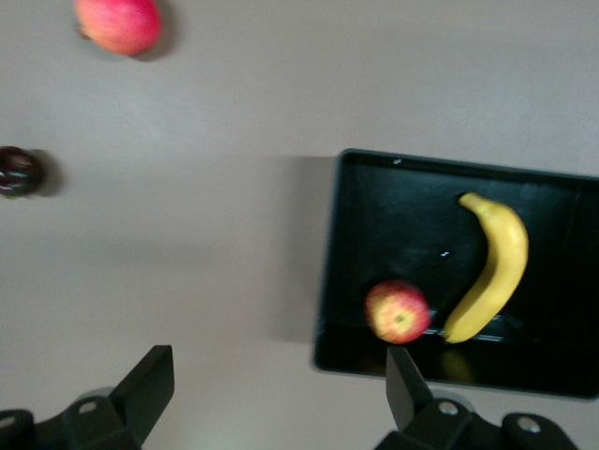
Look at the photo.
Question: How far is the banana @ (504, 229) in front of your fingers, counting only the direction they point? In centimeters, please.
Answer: That'd be 26.4 cm.

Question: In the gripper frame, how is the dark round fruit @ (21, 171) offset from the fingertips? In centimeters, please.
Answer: Shift 31.8 cm left, 10.7 cm up and 26.5 cm forward.

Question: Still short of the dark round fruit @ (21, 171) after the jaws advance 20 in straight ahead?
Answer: nope

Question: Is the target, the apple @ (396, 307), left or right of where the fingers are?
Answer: I'm going with right.

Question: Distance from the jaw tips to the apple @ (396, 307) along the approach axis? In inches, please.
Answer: The apple @ (396, 307): 9.8 in.

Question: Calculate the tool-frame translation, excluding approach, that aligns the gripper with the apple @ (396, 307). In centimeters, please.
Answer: To line the gripper up with the apple @ (396, 307) in its own frame, it should move 11.8 cm right and 4.9 cm down.

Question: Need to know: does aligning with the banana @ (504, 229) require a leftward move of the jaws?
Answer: nope

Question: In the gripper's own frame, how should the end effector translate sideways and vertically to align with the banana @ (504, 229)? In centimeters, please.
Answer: To line the gripper up with the banana @ (504, 229) in its own frame, it should move 24.7 cm right and 3.9 cm up.

